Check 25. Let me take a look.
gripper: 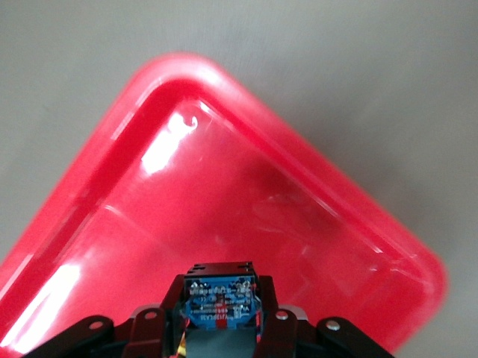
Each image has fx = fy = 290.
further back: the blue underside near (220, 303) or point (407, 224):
Point (407, 224)
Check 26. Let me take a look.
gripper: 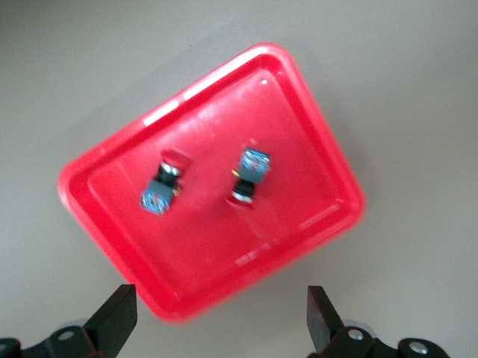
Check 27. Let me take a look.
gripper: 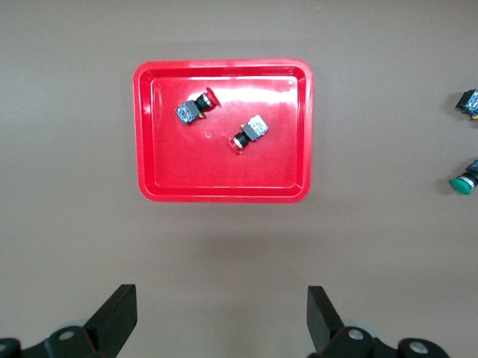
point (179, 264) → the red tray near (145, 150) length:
249 mm
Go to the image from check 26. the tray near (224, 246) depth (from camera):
414 mm
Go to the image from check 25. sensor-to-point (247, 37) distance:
187 mm
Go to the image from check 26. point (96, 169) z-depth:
376 mm
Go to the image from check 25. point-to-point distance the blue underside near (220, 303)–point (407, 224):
166 mm
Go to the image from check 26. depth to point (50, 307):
423 mm
